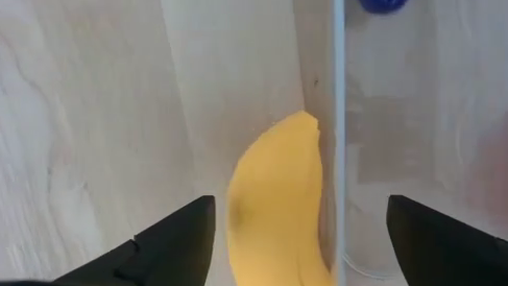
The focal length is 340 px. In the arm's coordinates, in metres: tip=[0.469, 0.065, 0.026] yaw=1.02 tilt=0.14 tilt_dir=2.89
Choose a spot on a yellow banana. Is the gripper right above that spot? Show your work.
Yellow banana: at (286, 285)
Where the gripper would land: (305, 212)
Gap right in the image ≈ -0.006 m
Gap up in the image ≈ -0.027 m
Image right, in the arm's axes = (cos(yaw), sin(yaw)) = (cos(1.02), sin(1.02)) = (0.523, 0.852)
Image up, in the arm's axes = (-sin(yaw), cos(yaw)) = (-0.852, 0.523)
Move = gap right × image right + gap up × image up = -0.006 × (0.523, 0.852) + (-0.027) × (-0.852, 0.523) = (0.020, -0.019) m
New position = tip + move = (0.469, 0.065) + (0.020, -0.019) = (0.489, 0.046) m
Distance to move = √(0.020² + (-0.019)²) = 0.028 m
Lined up (within 0.02 m)? 0.028 ≥ 0.02, so no
